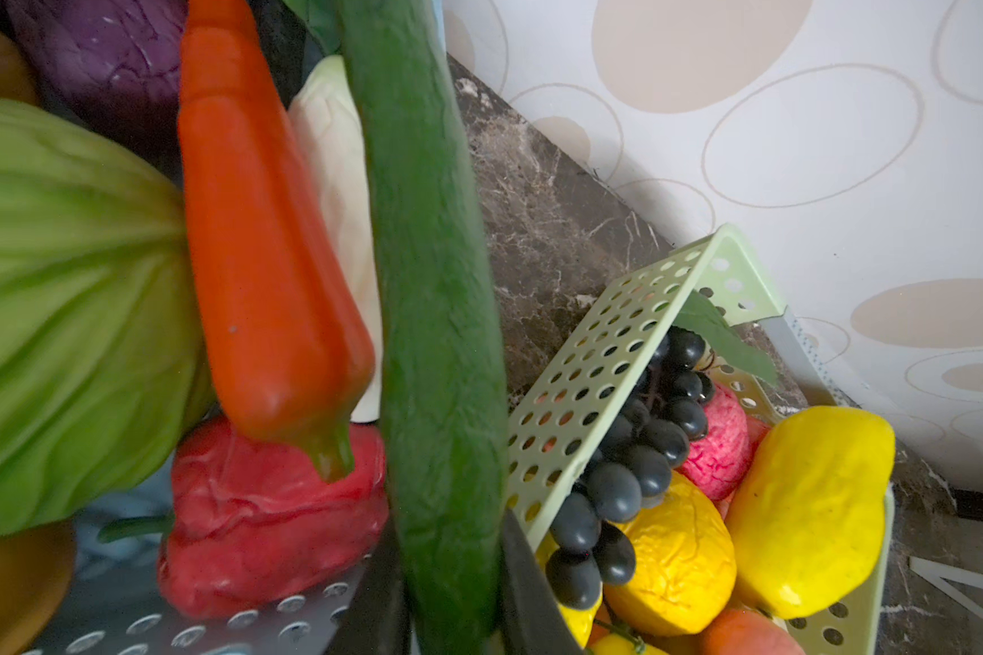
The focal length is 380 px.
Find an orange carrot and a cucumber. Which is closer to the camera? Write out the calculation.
Orange carrot: at (288, 339), depth ≈ 9.0 cm
Cucumber: at (436, 535), depth ≈ 6.5 cm
Depths: 6.5 < 9.0
Closer: cucumber
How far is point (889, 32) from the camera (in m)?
0.190
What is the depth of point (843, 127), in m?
0.231
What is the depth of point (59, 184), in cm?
7.9
